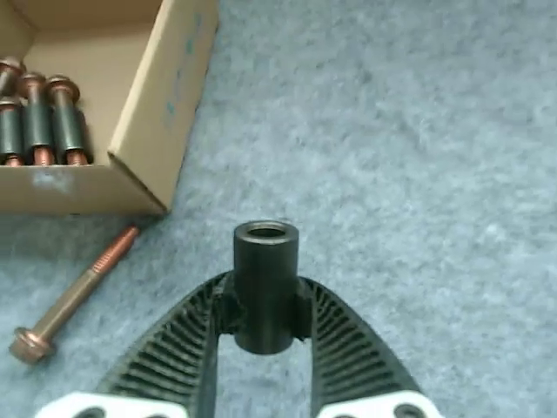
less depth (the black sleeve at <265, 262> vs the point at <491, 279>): the black sleeve at <265, 262>
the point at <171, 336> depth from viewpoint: 0.09 meters
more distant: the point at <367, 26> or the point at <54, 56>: the point at <54, 56>
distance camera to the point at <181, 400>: 0.08 meters
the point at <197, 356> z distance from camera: 0.09 meters
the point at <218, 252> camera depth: 0.19 meters
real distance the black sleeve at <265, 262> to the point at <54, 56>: 0.27 meters
